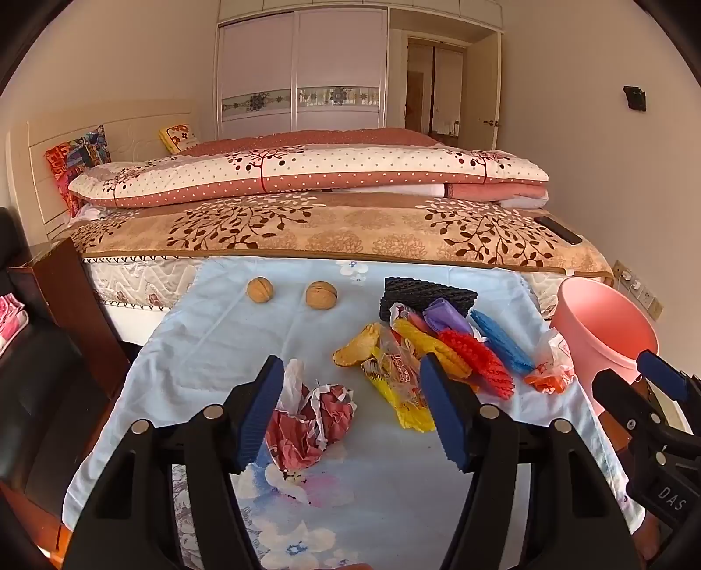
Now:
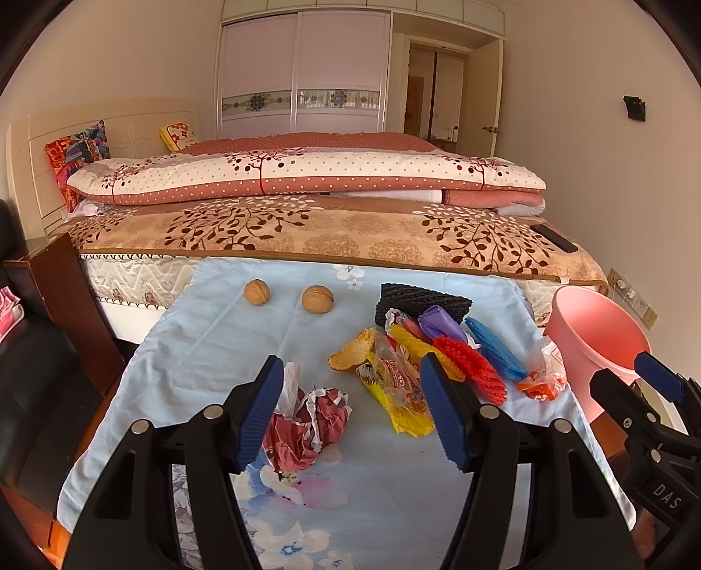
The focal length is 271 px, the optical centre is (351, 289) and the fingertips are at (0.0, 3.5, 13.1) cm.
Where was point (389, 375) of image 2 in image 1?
[395, 369]
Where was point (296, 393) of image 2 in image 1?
[300, 389]
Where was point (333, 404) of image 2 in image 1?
[337, 401]
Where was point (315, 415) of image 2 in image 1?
[320, 412]
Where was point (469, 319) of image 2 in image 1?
[474, 312]
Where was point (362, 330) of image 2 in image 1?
[367, 325]
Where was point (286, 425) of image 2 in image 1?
[290, 423]
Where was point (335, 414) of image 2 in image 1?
[340, 410]
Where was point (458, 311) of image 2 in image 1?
[463, 303]
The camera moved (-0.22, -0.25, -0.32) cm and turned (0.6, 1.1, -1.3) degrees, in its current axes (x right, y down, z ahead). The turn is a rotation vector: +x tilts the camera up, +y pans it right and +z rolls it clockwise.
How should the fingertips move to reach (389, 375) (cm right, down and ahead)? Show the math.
Match in image 1: (395, 369)
Lens distortion: small
With the camera's turn undone = (395, 369) rotated by (-0.6, -1.1, 1.3) degrees = (388, 373)
Disparity in y = 373 - 375 = -2 px, too small to triangulate
Estimated depth ≈ 21.7 cm
Right of the camera ≈ 3.2 cm
Down from the camera ≈ 7.2 cm
Offset = (right, down, depth) - fingertips = (3.2, 7.2, 21.7) - (0.0, 3.5, 13.1) = (3.2, 3.7, 8.6) cm
Between the fingers? no
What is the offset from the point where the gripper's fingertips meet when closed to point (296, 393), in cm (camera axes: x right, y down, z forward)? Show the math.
Match in image 1: (300, 389)
Lens distortion: small
With the camera's turn undone = (300, 389) rotated by (-0.6, -1.1, 1.3) degrees = (292, 391)
Disparity in x = 292 - 296 = -4 px, too small to triangulate
Estimated depth ≈ 20.1 cm
Right of the camera ≈ -4.4 cm
Down from the camera ≈ 8.3 cm
Offset = (right, down, depth) - fingertips = (-4.4, 8.3, 20.1) - (0.0, 3.5, 13.1) = (-4.4, 4.8, 7.0) cm
Between the fingers? no
